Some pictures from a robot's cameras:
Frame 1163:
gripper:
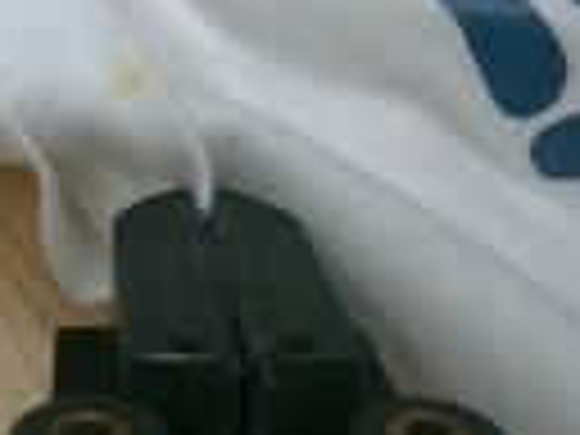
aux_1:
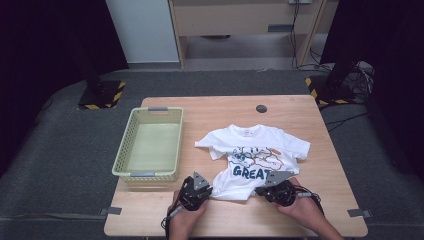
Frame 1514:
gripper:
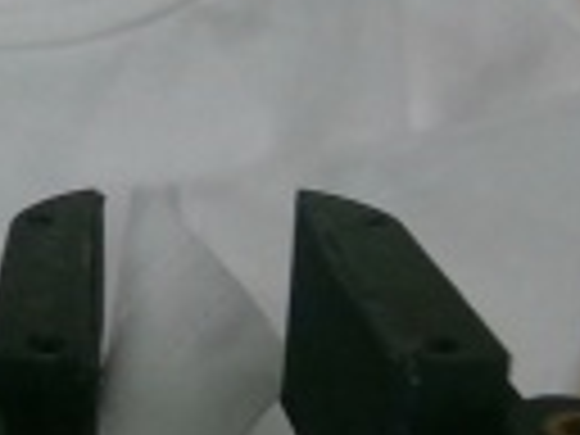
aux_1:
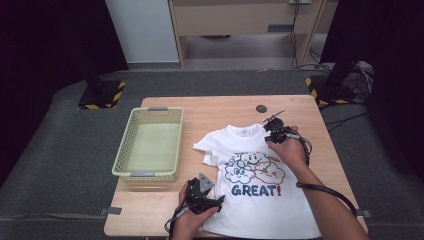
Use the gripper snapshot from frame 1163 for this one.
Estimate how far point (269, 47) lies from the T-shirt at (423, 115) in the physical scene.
roughly 2.1 cm

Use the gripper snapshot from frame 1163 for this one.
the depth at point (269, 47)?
Maybe 12.5 cm.

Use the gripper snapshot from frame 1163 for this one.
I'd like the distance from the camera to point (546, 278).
Somewhere near 11.3 cm.

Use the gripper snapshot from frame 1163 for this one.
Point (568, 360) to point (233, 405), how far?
It's about 3.7 cm.

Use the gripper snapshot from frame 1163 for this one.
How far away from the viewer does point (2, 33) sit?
Its depth is about 9.8 cm.

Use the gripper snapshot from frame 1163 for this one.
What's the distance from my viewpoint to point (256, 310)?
The camera is 8.3 cm from point (256, 310).

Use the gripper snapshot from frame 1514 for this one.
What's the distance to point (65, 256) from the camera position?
Point (65, 256) sits about 8.8 cm away.

